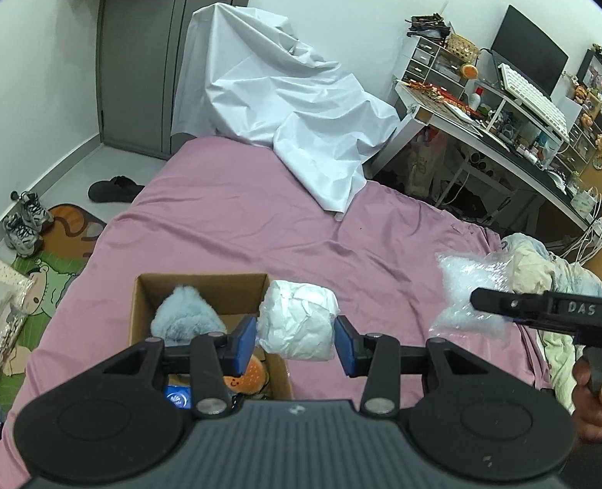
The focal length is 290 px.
**Given the open cardboard box and point (x=463, y=284), return the one farther from the camera. (Use "skip" if it's out of view.)**
The open cardboard box

**At which pixel can you see a white sheet, and how far away, in cm? (Use "skip" if it's out of view.)**
(x=291, y=108), 76.6 centimetres

**Where in the image do you see a cluttered desk, and how far from the camera (in cm)? (Use "skip" if it's out of view.)**
(x=492, y=123), 74.4 centimetres

**please estimate depth for the pale blue fluffy toy
(Use "skip" if it's out of view.)**
About 28.1 centimetres

